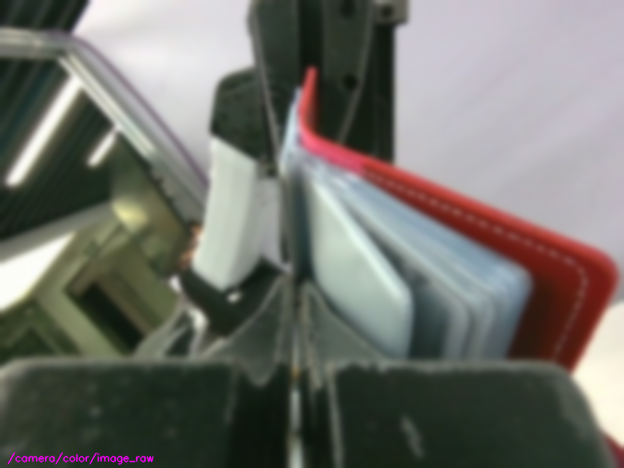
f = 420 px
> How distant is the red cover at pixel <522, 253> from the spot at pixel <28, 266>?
Approximately 203.3in.
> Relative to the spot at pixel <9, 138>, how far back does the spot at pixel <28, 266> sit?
55.8in more distance.
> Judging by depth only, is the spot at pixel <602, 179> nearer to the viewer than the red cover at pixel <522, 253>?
no
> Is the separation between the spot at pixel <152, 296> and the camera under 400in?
yes
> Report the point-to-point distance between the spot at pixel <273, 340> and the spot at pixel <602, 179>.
Looks like 26.4in.
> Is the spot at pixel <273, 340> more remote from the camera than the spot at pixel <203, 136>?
no
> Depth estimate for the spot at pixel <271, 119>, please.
Estimated at 7.9in.
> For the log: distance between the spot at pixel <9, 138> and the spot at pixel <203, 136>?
Roughly 113.7in.
